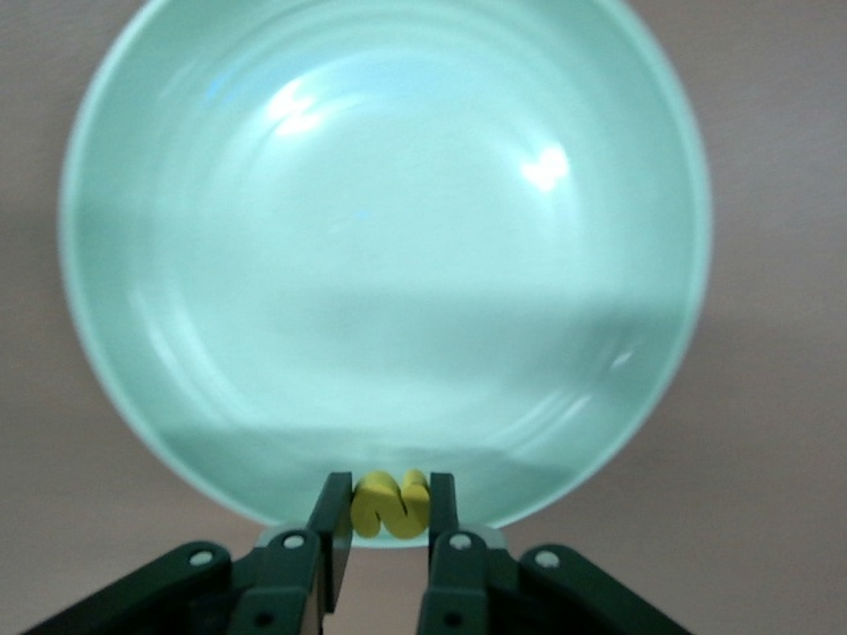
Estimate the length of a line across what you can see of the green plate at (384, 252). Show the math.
Physical span ≈ 19.9 cm
Opposite edges: (62, 263), (708, 263)
Apparent span = 708 - 62 = 646 px
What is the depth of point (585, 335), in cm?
18.7
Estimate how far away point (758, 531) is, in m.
0.223
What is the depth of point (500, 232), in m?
0.180
